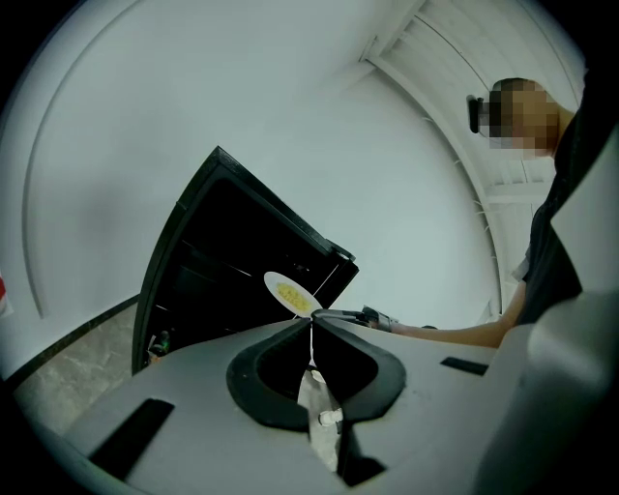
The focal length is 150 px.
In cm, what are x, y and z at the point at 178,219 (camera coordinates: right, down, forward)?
(-21.6, -4.5, 19.0)

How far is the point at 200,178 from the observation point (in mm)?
186

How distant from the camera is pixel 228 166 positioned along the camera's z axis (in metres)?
0.20

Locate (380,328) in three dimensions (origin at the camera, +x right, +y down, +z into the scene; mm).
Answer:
(123, 142, 222)

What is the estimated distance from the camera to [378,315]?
0.24 metres

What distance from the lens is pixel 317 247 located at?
351 millimetres

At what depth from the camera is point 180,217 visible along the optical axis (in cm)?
19.0

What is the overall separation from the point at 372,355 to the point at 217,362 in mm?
71

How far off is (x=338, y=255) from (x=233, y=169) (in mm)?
307

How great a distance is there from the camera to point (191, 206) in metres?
0.20

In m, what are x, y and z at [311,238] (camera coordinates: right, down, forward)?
(0.004, -0.020, 0.333)

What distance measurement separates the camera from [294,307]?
253 mm

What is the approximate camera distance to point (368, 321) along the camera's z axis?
24.9cm

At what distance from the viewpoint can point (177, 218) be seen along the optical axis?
0.19 m
